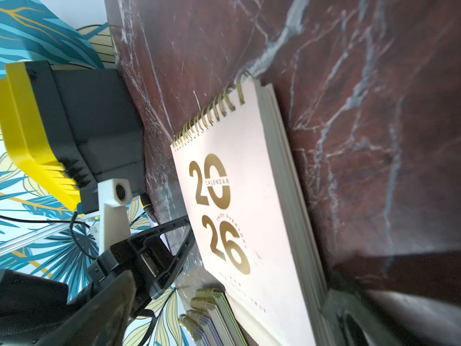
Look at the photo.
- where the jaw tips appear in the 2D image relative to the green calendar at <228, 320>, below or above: above
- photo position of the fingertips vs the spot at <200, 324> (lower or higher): higher
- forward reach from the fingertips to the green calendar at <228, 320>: 8.1 centimetres
